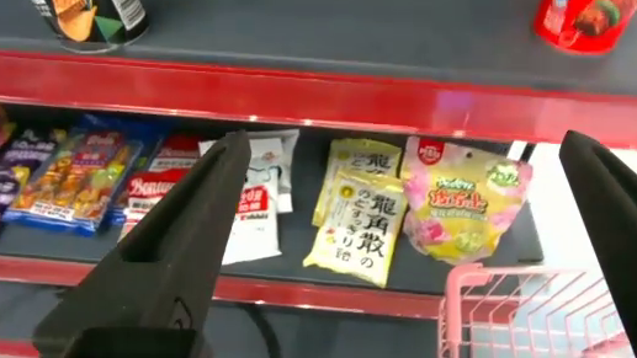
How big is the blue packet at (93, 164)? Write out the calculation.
Actual span ≈ 22.9 cm
Opposite edges: (46, 228), (126, 120)
Span in the image = √((126 − 46)² + (228 − 120)²) = 134 px
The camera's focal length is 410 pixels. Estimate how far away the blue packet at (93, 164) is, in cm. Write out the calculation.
Distance = focal length × actual span / span in the image = 410 × 22.9 / 134 = 70.1 cm
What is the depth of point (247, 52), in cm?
29.6
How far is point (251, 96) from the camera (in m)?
0.296
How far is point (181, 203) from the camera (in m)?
0.091
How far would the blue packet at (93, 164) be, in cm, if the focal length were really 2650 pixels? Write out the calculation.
Distance = focal length × actual span / span in the image = 2650 × 22.9 / 134 = 452.9 cm
